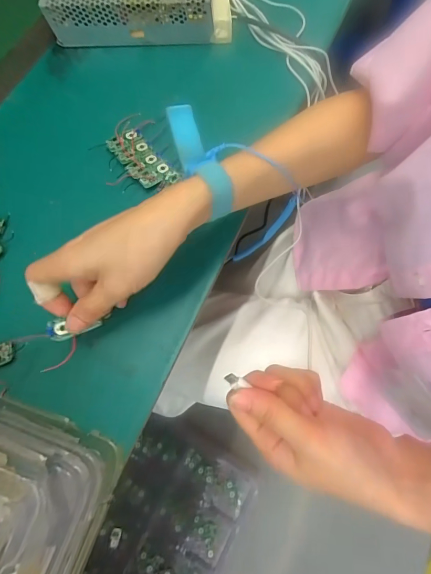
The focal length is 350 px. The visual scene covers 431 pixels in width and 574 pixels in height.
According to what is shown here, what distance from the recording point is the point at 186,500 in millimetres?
896

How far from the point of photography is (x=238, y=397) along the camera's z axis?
24.9cm

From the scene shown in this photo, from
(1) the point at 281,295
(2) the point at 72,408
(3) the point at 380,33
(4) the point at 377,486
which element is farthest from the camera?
(3) the point at 380,33

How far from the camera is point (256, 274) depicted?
51.4 cm

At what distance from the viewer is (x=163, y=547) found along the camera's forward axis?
34.74 inches

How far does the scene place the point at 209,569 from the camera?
0.85 m

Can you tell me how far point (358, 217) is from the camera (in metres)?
0.38

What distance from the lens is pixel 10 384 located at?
0.32 metres

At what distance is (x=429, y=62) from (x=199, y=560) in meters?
1.00

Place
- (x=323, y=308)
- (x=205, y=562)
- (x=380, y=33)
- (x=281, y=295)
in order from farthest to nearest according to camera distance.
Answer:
(x=380, y=33) → (x=205, y=562) → (x=281, y=295) → (x=323, y=308)

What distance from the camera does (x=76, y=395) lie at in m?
0.32

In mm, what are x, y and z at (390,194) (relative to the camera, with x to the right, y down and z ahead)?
(145, -77, 267)

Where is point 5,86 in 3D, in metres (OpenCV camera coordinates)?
(-0.239, -0.233, 0.402)

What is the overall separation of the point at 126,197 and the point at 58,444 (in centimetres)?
20.7

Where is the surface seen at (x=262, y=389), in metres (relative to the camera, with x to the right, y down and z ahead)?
(0.034, 0.068, 0.252)

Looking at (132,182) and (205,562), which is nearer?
(132,182)

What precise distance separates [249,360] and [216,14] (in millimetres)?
411

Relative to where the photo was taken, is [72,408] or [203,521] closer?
[72,408]

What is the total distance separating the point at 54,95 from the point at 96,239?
0.26m

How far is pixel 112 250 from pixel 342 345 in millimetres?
311

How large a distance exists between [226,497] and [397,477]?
0.74 meters

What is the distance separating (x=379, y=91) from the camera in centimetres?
24.9

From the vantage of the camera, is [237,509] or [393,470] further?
[237,509]
